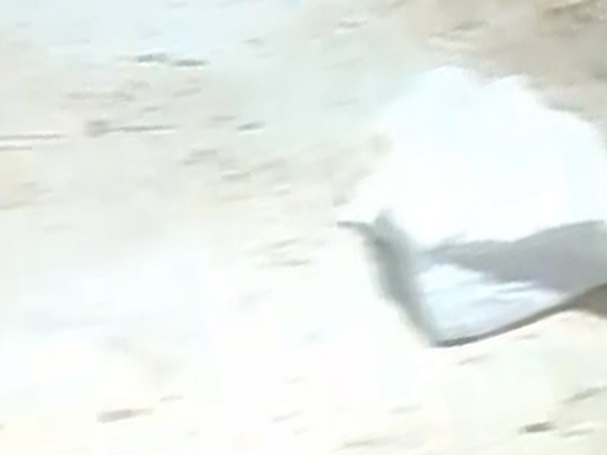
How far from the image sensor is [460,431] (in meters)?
0.514

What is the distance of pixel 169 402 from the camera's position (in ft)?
1.692

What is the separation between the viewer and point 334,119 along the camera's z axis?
667 millimetres

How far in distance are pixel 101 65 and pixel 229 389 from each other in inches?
9.98

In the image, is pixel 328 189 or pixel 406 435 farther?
pixel 328 189

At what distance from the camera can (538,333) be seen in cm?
56.3

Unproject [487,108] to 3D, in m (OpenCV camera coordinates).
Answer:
(0.102, -0.066, 0.663)

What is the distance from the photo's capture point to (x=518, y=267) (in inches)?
21.69

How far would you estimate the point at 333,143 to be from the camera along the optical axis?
65.3 centimetres

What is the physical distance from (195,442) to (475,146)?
22.9cm

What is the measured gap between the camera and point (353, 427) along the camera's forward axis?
1.683 feet

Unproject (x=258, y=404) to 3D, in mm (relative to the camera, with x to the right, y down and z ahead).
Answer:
(-19, 76, 520)

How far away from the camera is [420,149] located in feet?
2.079

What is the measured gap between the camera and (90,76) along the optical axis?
68.9 cm

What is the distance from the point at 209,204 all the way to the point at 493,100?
17.3 cm

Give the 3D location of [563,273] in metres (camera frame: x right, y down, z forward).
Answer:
(0.120, 0.021, 0.556)

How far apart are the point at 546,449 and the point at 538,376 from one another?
4.1 cm

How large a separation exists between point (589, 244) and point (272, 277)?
0.491 ft

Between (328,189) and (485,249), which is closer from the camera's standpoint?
(485,249)

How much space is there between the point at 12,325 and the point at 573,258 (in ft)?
0.839
